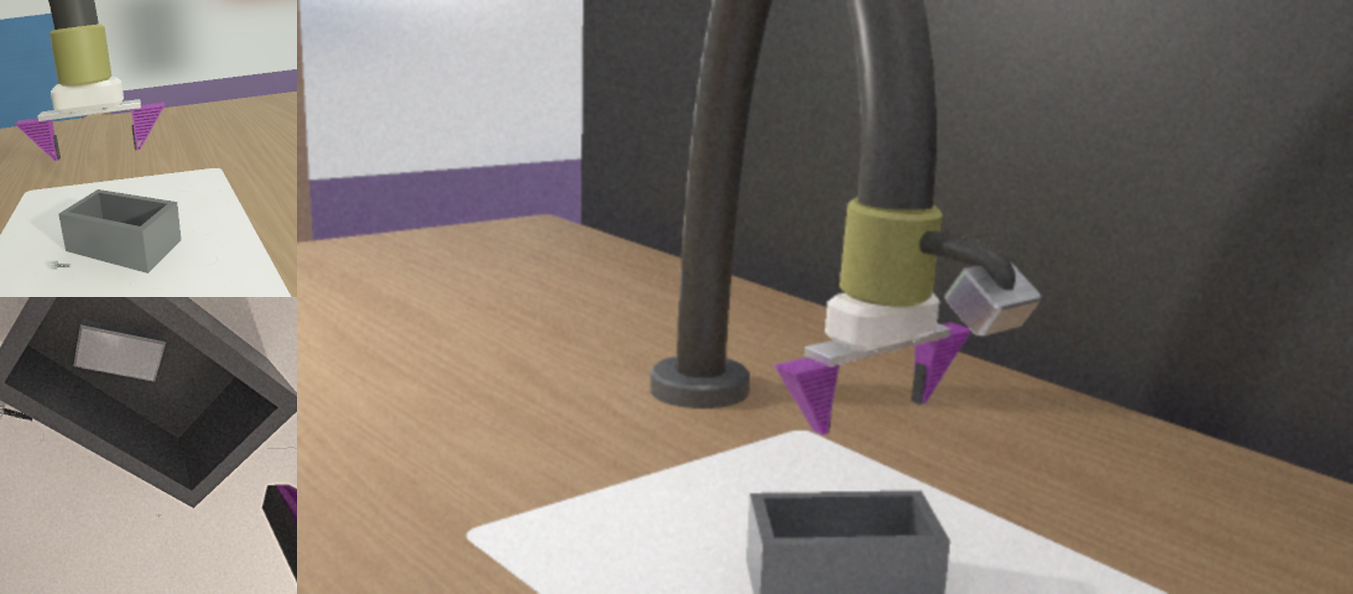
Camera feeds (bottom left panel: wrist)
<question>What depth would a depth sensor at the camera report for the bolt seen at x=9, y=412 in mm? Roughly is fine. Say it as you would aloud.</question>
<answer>Two hundred twelve millimetres.</answer>
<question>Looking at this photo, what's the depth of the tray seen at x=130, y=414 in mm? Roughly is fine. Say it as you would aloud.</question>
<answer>Two hundred fourteen millimetres.</answer>
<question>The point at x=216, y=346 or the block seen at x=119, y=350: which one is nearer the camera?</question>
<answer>The point at x=216, y=346.</answer>
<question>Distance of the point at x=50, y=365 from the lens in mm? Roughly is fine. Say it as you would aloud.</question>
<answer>One hundred ninety-five millimetres.</answer>
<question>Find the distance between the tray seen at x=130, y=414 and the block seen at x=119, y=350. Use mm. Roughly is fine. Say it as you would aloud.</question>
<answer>Thirty-eight millimetres.</answer>
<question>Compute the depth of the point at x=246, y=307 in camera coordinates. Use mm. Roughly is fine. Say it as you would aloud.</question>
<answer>One hundred ninety-eight millimetres.</answer>
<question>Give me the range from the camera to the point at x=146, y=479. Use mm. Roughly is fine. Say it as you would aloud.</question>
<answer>One hundred ninety-one millimetres.</answer>
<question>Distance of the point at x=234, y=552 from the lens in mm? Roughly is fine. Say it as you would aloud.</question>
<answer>Two hundred ninety-six millimetres.</answer>
